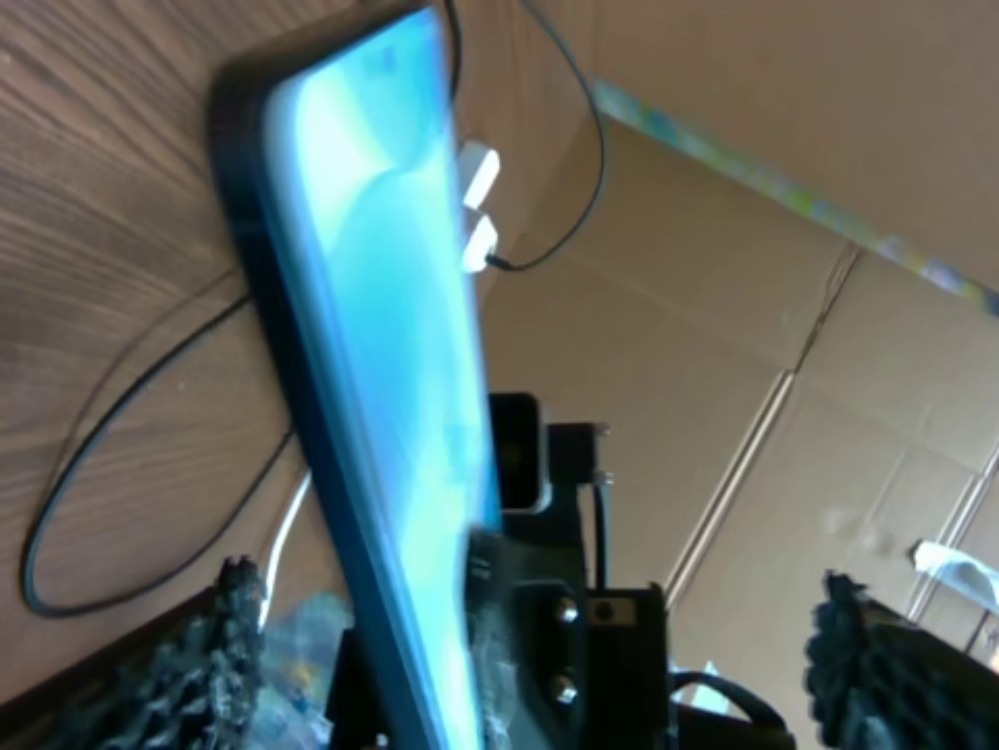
Are you pointing at the phone closely enough that the miss is under 3 centimeters? -> No
How much distance separates the camera from the phone in centimetres? -> 6.7 centimeters.
